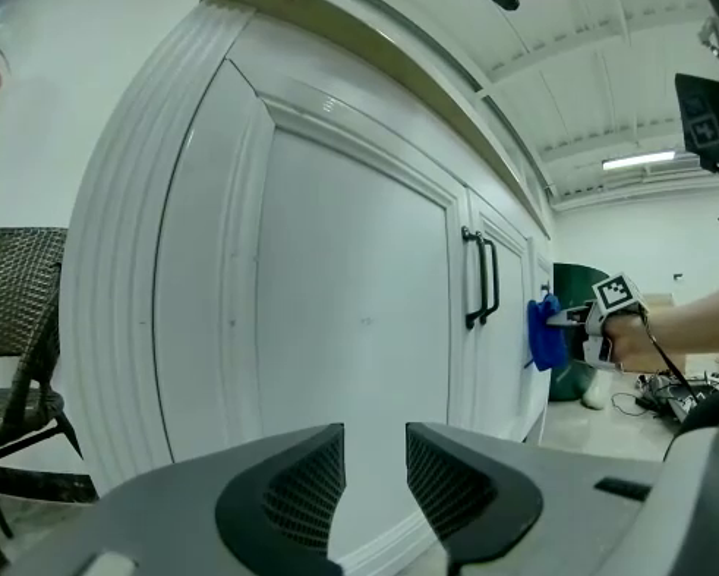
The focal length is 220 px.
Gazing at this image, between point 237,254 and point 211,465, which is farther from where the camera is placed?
point 237,254

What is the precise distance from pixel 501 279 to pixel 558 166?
4.312 metres

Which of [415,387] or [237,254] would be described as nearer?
[237,254]

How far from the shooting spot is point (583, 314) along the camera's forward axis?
294mm

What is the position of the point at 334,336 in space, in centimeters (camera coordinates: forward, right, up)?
(14.6, -1.7, -3.2)

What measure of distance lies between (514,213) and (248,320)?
520 millimetres

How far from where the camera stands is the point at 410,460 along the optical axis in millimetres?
90

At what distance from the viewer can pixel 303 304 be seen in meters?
0.136

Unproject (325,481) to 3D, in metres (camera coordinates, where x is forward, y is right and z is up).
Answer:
(0.080, -0.018, -0.089)

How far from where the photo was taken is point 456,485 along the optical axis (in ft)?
0.194

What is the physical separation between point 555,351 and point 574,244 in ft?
15.877

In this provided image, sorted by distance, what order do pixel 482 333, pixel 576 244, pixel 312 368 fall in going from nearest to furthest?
1. pixel 312 368
2. pixel 482 333
3. pixel 576 244

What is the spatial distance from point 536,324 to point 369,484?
0.449m

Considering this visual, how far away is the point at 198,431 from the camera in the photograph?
8.6cm

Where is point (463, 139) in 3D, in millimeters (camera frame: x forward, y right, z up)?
(293, 154, 234)

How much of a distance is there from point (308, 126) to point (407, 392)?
0.228 metres

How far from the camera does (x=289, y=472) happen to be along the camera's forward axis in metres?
0.060

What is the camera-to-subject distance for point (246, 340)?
0.363 feet

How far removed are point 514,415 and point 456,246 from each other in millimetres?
400

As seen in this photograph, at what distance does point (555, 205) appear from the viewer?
11.112 feet

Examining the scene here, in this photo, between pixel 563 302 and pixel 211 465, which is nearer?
pixel 211 465

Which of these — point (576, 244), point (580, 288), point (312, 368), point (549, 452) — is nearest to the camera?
point (549, 452)

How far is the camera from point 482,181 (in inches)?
12.44
